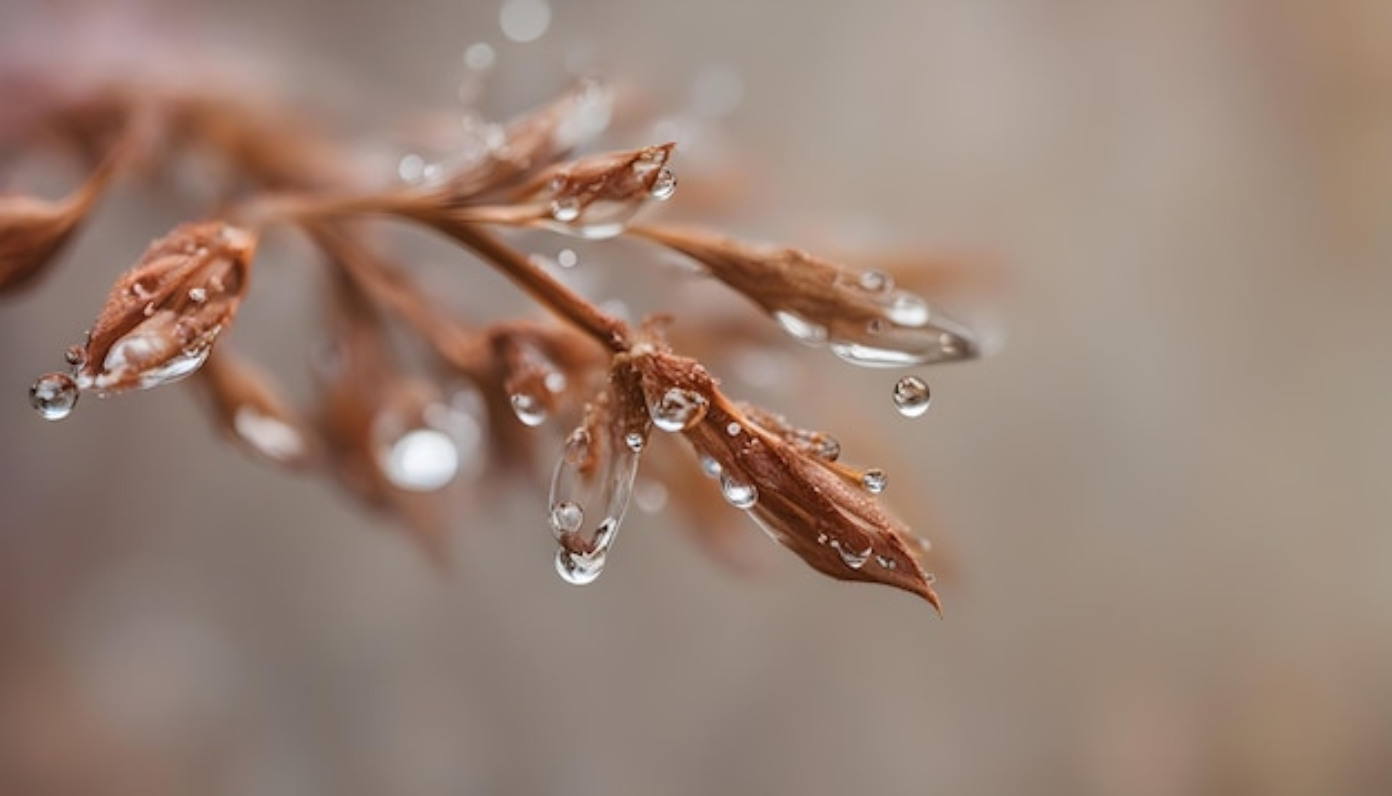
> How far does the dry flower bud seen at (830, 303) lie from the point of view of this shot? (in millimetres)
69mm
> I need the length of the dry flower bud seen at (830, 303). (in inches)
0.4in
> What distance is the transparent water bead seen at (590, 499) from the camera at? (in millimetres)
66mm
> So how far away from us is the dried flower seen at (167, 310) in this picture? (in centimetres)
6.7cm
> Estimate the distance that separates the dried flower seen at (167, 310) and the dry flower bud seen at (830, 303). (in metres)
0.020m
